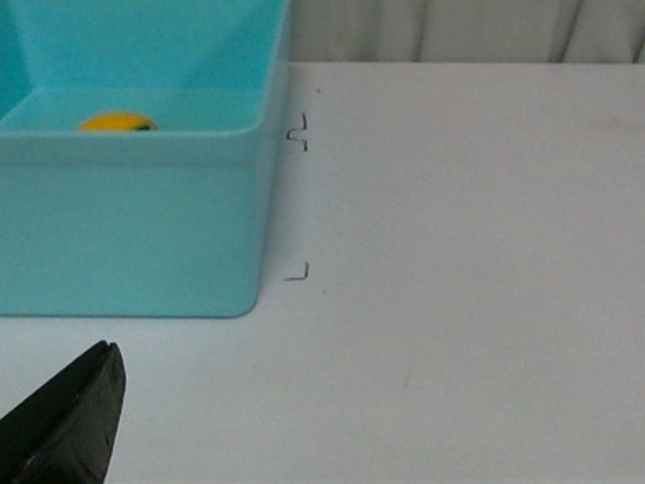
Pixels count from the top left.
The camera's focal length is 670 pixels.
Of the surface at (411, 408) and the surface at (246, 313), nearest the camera position is the surface at (411, 408).
Of the surface at (201, 404) and the surface at (323, 180), nearest the camera position is the surface at (201, 404).
Of the surface at (399, 70) and the surface at (464, 355), nearest the camera position is the surface at (464, 355).
Looking through the camera, the surface at (22, 371) is about 320 millimetres away.
